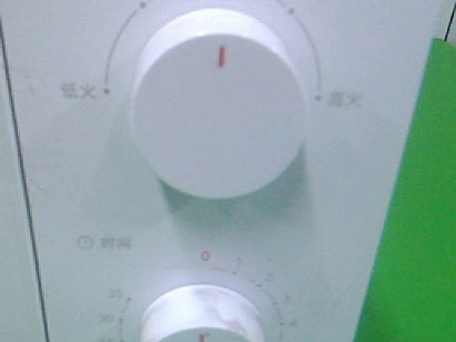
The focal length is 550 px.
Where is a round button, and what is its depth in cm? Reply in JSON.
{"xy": [219, 99], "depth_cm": 11.3}
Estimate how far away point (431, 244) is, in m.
0.408
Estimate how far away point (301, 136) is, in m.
0.118
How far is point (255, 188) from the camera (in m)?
0.124
